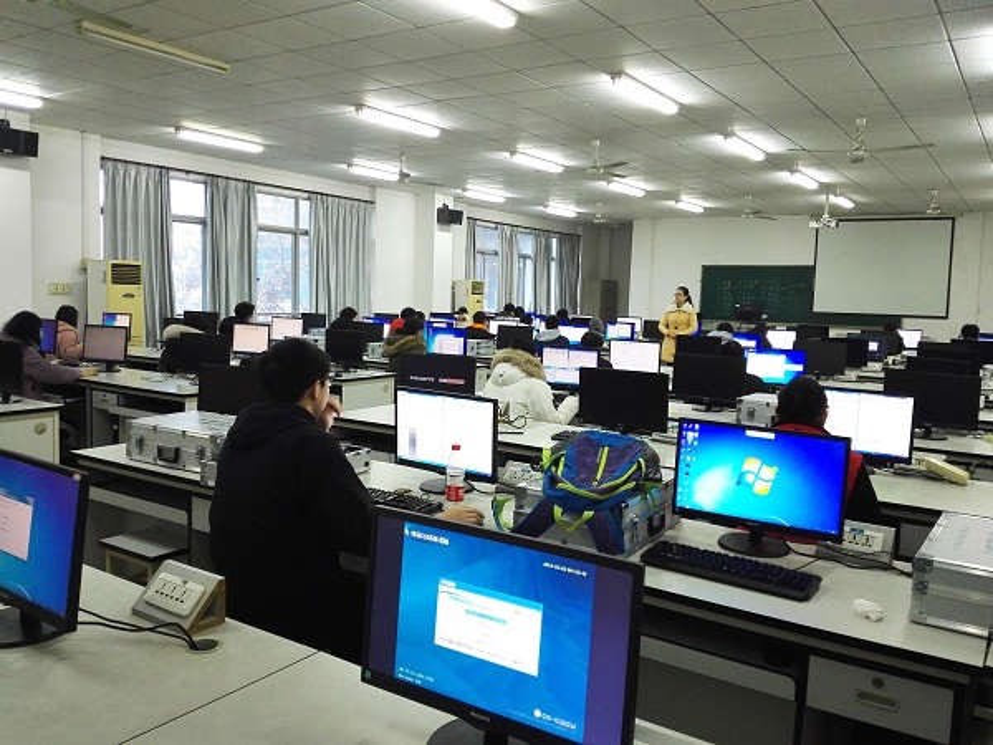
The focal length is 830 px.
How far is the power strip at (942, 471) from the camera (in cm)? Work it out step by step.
Opposite edges: (921, 459), (969, 481)
Physical span ≈ 22.9 cm
Apparent span = √((969 - 921)² + (481 - 459)²) = 53 px
Depth = focal length · physical span / apparent span = 830 · 22.9 / 53 = 358.6 cm
